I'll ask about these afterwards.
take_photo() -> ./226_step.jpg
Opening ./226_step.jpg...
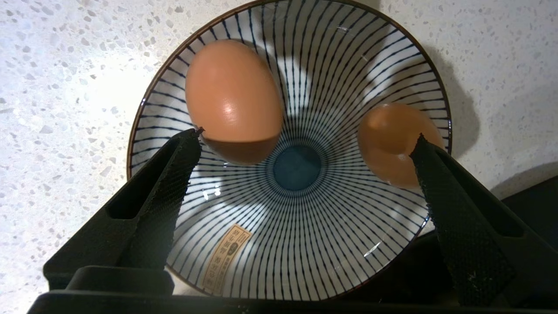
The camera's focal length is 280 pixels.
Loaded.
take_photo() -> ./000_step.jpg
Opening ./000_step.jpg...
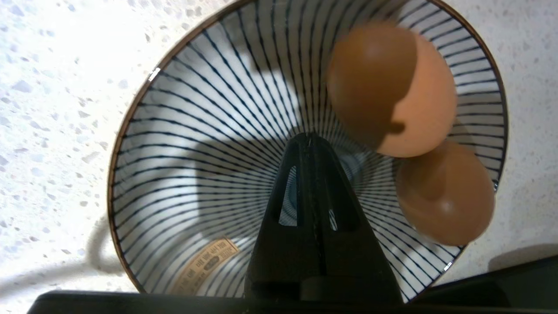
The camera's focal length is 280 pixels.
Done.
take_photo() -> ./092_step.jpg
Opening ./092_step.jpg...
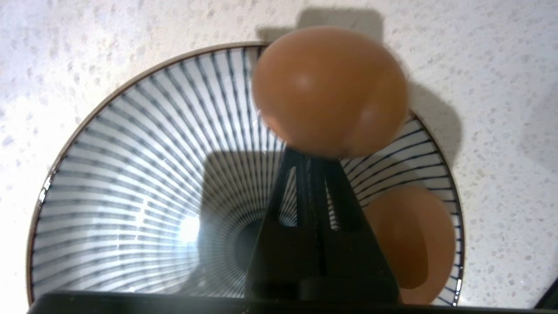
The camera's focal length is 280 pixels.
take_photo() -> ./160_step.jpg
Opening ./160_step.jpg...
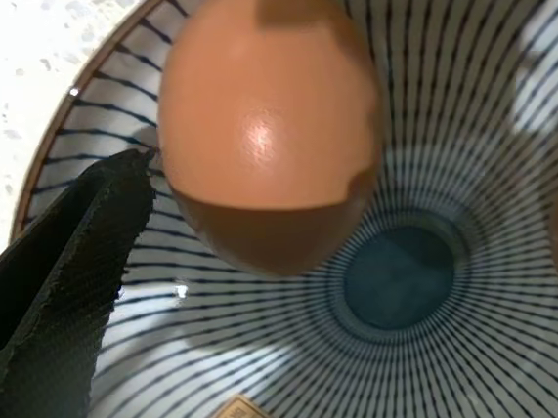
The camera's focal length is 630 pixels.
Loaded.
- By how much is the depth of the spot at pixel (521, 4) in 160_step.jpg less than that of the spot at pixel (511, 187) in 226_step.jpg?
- 3.3 inches
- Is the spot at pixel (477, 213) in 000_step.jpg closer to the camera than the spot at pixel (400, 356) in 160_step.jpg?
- yes
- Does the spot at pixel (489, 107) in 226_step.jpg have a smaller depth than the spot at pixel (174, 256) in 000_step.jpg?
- no
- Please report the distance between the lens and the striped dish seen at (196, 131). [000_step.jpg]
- approximately 4.8 inches
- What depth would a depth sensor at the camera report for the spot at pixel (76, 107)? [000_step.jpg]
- approximately 4.5 inches
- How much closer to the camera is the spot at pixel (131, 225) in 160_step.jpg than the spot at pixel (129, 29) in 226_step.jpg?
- 1.0 inches
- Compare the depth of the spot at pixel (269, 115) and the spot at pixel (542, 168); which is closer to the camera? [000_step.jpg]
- the spot at pixel (269, 115)
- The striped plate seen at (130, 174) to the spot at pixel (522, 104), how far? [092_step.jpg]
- approximately 8.7 inches
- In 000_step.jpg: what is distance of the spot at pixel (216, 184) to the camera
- approximately 5.3 inches
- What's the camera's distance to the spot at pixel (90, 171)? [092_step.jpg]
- approximately 4.8 inches
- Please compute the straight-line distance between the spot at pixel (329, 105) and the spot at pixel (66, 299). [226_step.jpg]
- approximately 5.9 inches
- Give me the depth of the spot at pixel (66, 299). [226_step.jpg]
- approximately 2.1 inches
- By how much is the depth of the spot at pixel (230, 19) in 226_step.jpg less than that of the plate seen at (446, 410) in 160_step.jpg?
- 1.6 inches
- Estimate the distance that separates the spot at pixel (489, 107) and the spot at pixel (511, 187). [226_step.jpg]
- approximately 3.1 inches
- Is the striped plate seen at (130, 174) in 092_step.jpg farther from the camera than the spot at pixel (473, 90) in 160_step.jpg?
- no
